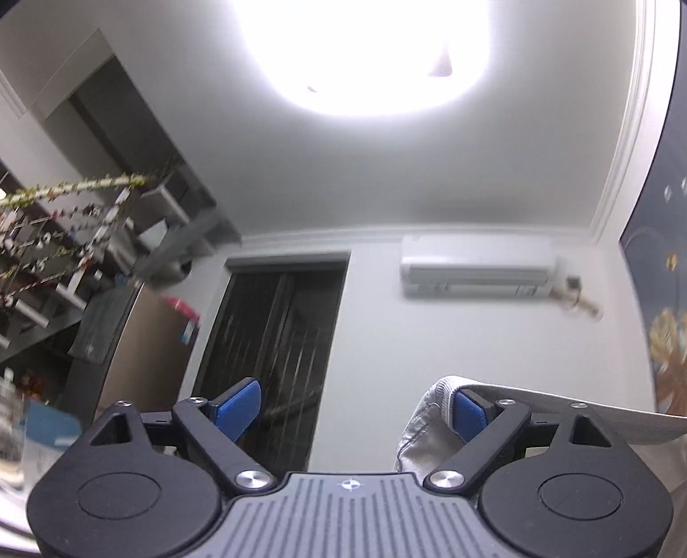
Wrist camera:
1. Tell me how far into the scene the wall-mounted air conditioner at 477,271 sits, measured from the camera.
1.500 m
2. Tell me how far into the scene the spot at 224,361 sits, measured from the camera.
1.988 m
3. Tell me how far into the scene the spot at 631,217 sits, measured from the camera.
1.118 m
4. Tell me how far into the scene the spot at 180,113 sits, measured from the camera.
1.350 m
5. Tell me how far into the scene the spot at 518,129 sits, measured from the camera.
1.220 m
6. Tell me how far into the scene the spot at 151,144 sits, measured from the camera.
2.145 m
